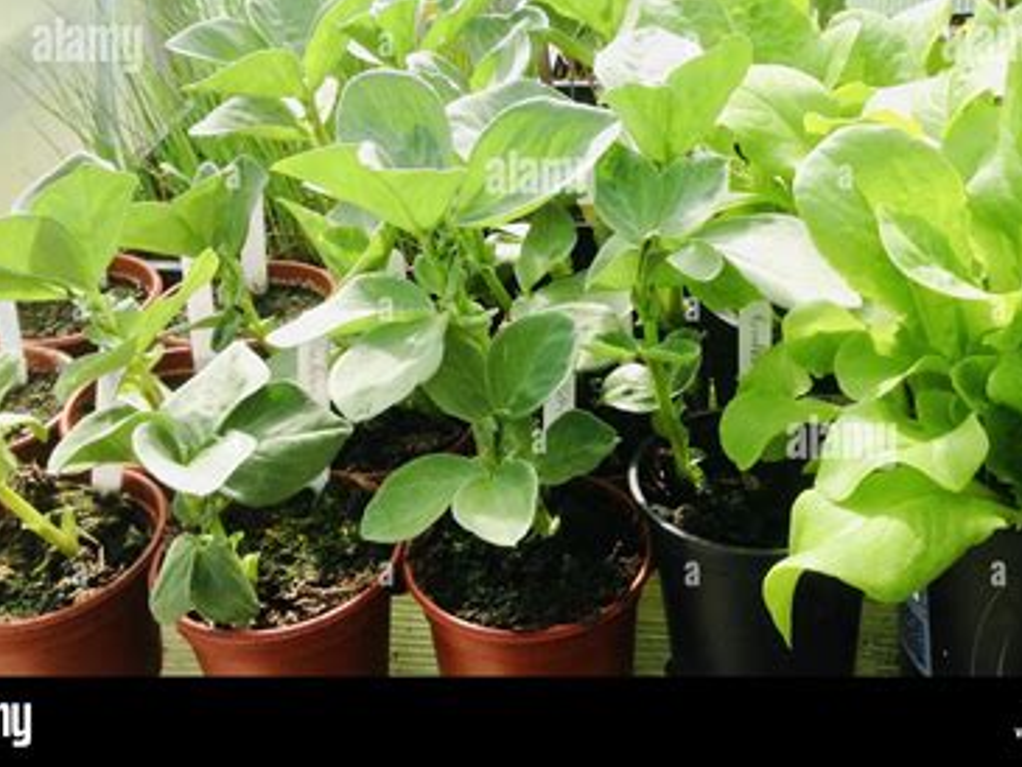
As for the plastic label tag located at column 107, row 401 and the seedling in pot located at column 684, row 228, the farther away is the plastic label tag.
The distance between the lens and the terracotta plant pot located at column 65, row 631 is 75 cm.
The 3D distance between the terracotta plant pot located at column 65, row 631 and the plastic label tag located at column 107, row 401 comes to 9 cm.
Point column 329, row 513 is at a depth of 79 cm.
Point column 690, row 9 lies at roughly 74 cm from the camera.
From the lens, point column 474, row 356 is about 71 cm away.
Point column 379, row 127 lies at roughly 68 cm from the camera.
